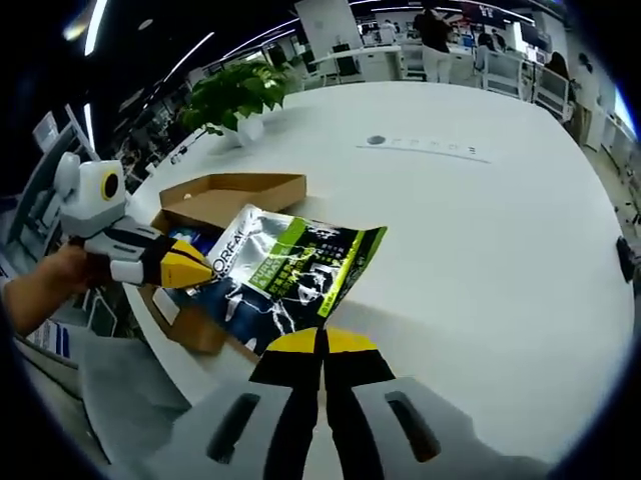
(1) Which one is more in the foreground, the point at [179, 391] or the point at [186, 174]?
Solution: the point at [179, 391]
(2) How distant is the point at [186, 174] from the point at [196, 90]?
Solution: 380 millimeters
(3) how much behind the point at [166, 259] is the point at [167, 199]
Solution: 239 millimeters
